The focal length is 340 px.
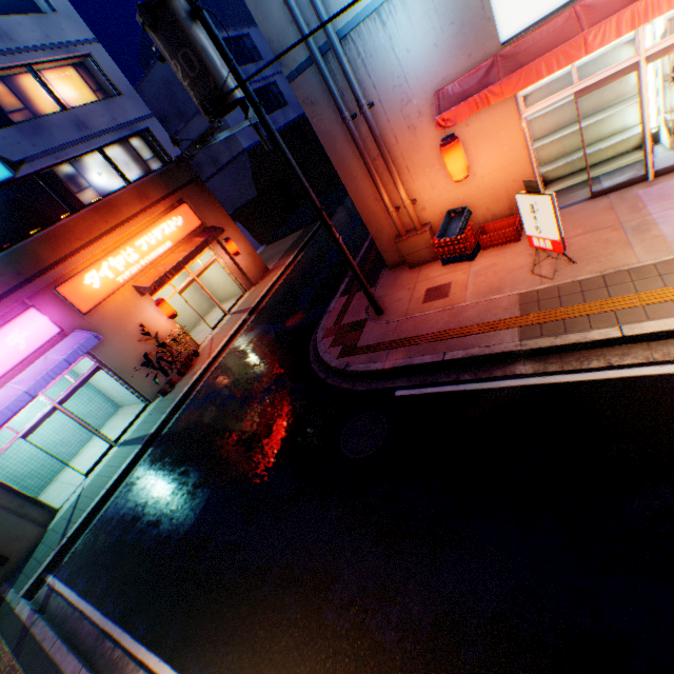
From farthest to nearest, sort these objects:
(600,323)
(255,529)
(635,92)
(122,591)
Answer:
(635,92) → (122,591) → (255,529) → (600,323)

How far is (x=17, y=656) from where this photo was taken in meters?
6.84

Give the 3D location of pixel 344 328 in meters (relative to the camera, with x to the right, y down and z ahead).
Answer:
(0.23, -0.26, 9.71)

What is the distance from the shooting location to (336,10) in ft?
23.3

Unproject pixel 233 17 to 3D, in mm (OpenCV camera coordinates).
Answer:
(-18623, -57380, 60500)

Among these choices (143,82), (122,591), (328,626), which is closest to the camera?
(328,626)

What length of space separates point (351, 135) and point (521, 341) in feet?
20.7

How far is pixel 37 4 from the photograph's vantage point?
13039mm

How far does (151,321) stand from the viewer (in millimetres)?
13977

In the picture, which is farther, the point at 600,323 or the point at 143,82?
the point at 143,82

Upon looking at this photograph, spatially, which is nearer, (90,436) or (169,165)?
(90,436)

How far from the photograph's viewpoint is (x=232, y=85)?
569 cm

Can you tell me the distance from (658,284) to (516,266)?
2.61 m

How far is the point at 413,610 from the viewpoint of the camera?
13.4ft

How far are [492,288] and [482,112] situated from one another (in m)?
3.88

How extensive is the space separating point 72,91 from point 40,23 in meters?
2.05

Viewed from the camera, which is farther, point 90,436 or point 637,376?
point 90,436

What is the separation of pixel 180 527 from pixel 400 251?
8.96 meters

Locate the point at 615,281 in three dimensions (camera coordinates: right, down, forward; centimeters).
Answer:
(484, -96, 586)

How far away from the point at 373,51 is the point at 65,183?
12.3 meters

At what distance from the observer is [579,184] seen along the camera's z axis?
8758 mm

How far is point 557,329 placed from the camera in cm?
577

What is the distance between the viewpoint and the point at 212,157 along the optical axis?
21.7 m
